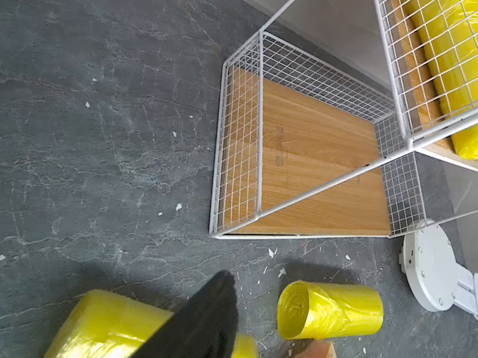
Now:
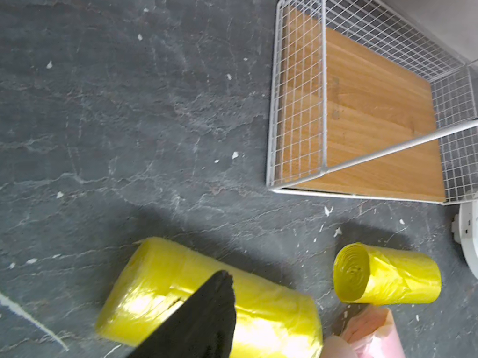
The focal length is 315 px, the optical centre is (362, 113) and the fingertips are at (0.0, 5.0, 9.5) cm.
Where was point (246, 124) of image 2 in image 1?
[191, 177]
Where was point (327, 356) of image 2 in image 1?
out of view
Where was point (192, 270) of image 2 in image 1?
[131, 318]
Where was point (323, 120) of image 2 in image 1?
[259, 168]
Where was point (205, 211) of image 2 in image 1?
[147, 262]
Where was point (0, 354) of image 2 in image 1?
out of view
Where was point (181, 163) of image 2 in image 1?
[124, 218]
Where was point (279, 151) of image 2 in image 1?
[222, 199]
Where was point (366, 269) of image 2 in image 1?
[306, 304]
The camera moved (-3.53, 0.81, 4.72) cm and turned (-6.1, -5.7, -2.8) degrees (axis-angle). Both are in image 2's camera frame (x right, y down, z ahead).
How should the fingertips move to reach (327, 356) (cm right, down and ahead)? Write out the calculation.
In image 1: out of view, so can't triangulate
Depth by eye ≈ 25.1 cm
Right of the camera ≈ -2.9 cm
Down from the camera ≈ 18.3 cm
Offset = (right, down, depth) - fingertips = (-2.9, 18.3, 25.1) - (0.0, 5.0, 9.5) = (-2.9, 13.3, 15.6) cm
Would the fingertips close on that exact spot? no
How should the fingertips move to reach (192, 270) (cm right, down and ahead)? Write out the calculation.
In image 1: (131, 318)
Lens distortion: small, but non-square pixels can throw off triangulation
Depth by eye ≈ 19.3 cm
Right of the camera ≈ -10.5 cm
Down from the camera ≈ 9.1 cm
Offset = (right, down, depth) - fingertips = (-10.5, 9.1, 19.3) - (0.0, 5.0, 9.5) = (-10.5, 4.1, 9.8) cm
Would the fingertips close on that exact spot? no
